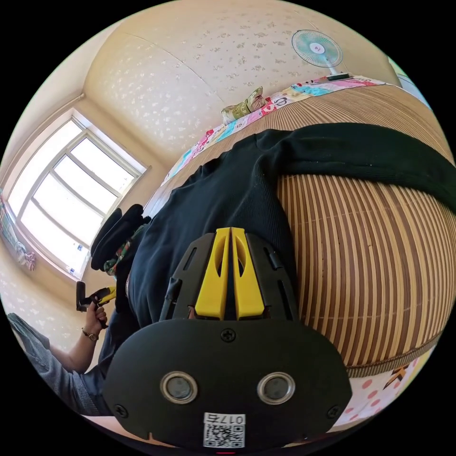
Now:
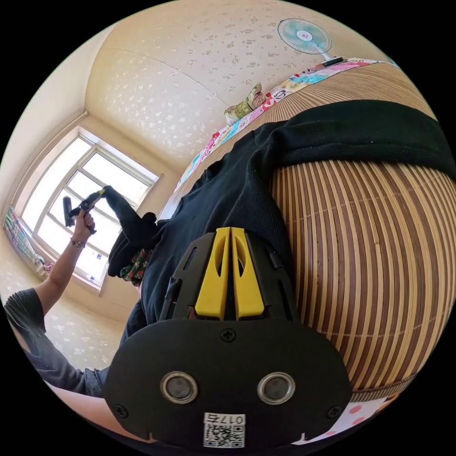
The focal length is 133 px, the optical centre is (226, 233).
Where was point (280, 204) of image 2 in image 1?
[286, 208]
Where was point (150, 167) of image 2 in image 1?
[138, 158]
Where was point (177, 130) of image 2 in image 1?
[171, 123]
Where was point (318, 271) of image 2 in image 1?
[323, 266]
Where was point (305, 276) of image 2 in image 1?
[312, 270]
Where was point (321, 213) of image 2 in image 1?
[324, 219]
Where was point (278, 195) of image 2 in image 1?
[283, 199]
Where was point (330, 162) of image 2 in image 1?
[333, 177]
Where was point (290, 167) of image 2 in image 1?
[295, 176]
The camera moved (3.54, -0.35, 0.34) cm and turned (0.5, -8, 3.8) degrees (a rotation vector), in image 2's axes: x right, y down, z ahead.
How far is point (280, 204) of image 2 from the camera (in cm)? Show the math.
Match in image 1: (286, 208)
Lens distortion: small
Without the rotation = (286, 208) rotated by (-0.5, 8, -3.8) degrees = (308, 202)
Shift in x = 308 - 280 = 28 px
Pixels from centre = 308 - 226 = 82 px
Depth = (focal length * move right - pixels from centre * move ahead) / shift = (133 * 3.54 - 82 * 0.34) / 28 = (470.82 - 27.88) / 28 = 442.94 / 28 = 15.8 cm
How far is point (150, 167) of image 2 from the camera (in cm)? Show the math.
Match in image 1: (138, 158)
Lens distortion: too large to triangulate
Depth by eye: about 191.5 cm
